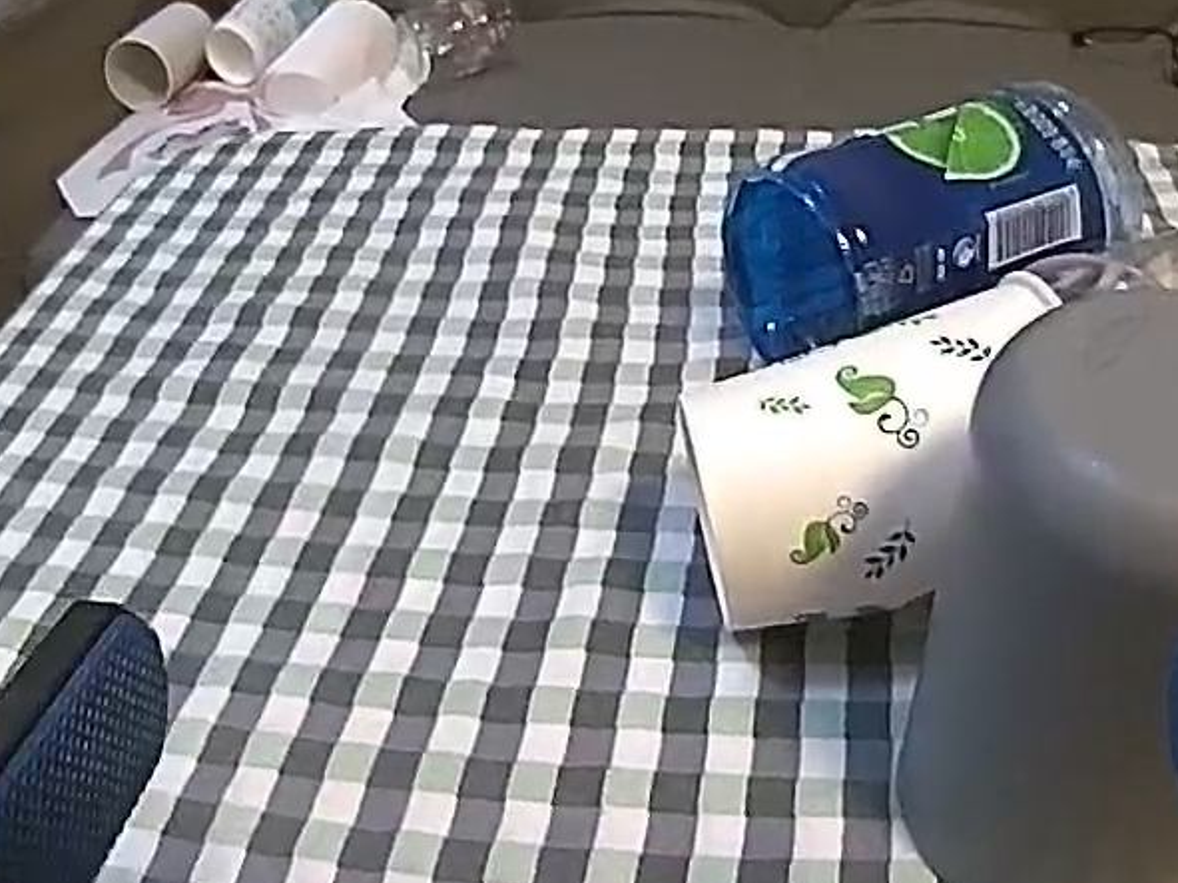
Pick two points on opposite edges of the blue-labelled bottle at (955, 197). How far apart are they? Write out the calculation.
Actual span ≈ 12.1 cm
Edge pixels: (726, 279), (1122, 139)
Span in the image = √((1122 - 726)² + (279 - 139)²) = 420 px
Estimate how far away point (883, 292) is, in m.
0.295
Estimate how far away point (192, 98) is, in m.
1.028
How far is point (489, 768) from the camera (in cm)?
23.1
